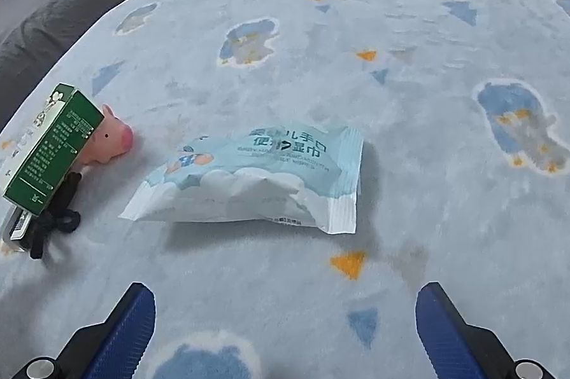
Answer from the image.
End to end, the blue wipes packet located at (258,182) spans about 4 inches.
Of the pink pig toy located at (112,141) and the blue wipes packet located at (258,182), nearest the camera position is the blue wipes packet.
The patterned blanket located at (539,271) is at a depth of 6 inches.
